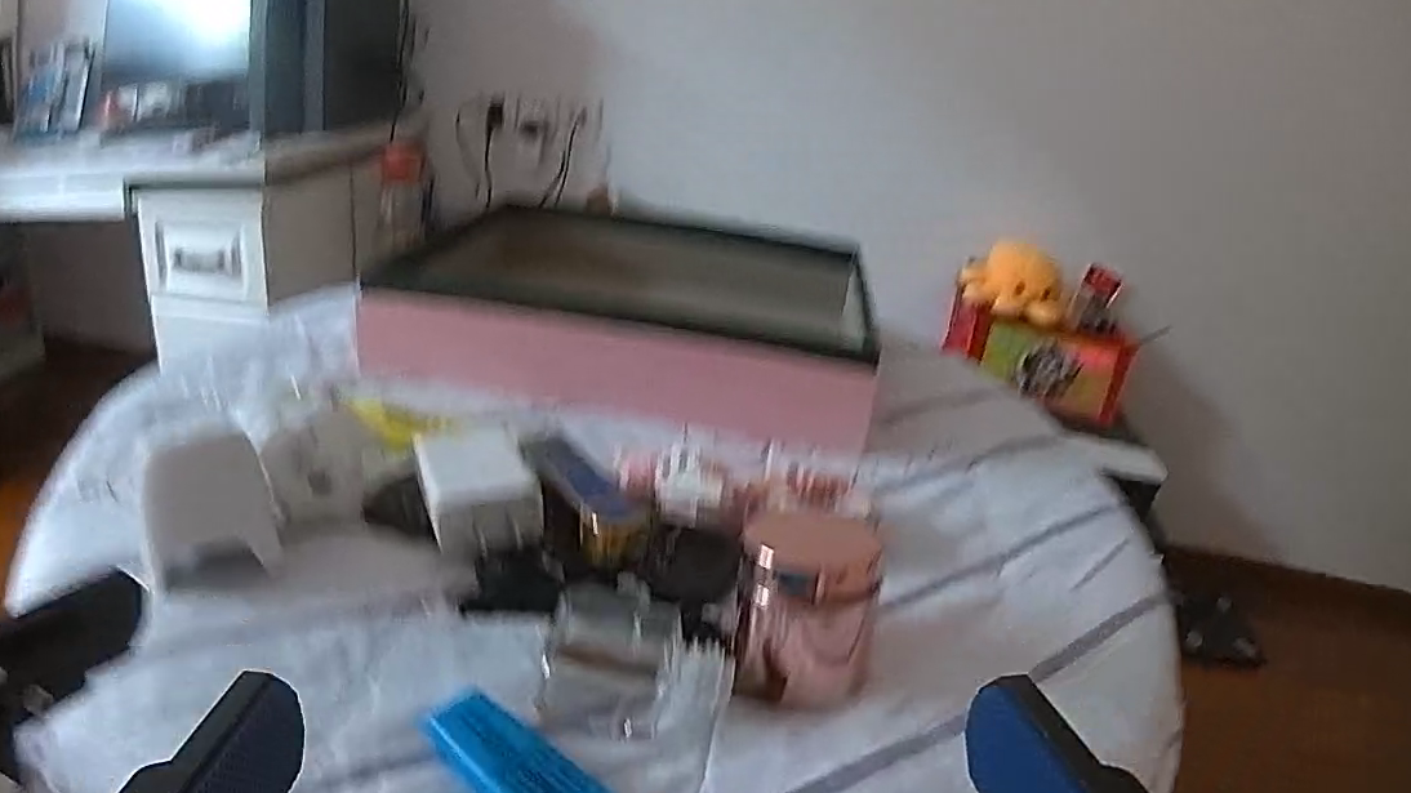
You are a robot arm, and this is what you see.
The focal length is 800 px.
Q1. What would a ruler say the copper jar at column 813, row 565 is, lengthwise?
A: 6cm
B: 13cm
C: 28cm
D: 60cm
A1. A

Q2. Determine the physical width of the copper jar at column 813, row 565.
A: 4cm
B: 9cm
A2. A

